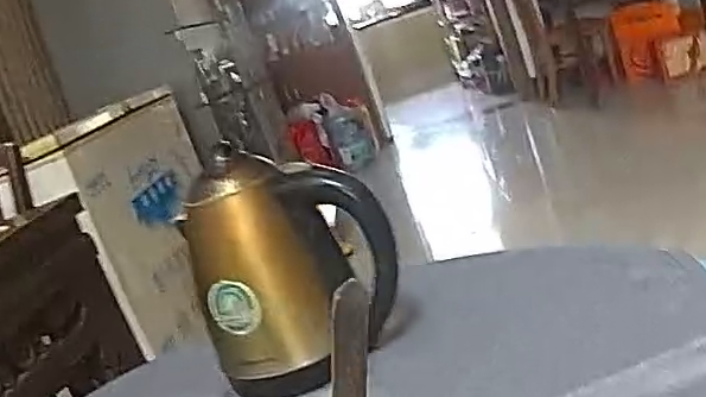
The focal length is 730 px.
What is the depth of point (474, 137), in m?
4.065
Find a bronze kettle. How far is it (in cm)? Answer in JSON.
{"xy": [264, 252], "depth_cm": 65.3}
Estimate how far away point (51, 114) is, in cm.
303.1
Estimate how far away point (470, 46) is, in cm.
494.4
